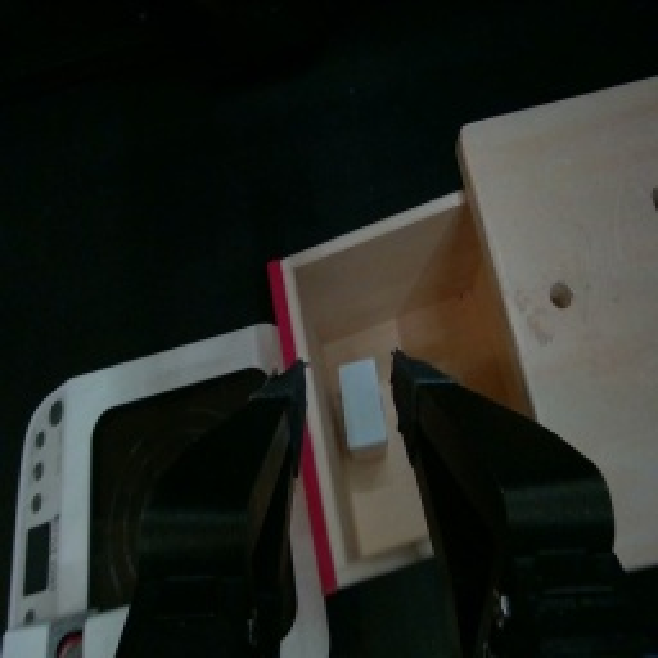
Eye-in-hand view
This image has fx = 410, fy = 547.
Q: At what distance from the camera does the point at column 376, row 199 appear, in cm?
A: 26.9cm
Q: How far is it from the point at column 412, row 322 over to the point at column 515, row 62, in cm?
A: 18.0cm
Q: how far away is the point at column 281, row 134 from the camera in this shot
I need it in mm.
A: 293mm
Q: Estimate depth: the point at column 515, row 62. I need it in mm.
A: 296mm
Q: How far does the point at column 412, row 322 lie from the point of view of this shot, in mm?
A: 237mm
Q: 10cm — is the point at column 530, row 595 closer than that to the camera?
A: yep
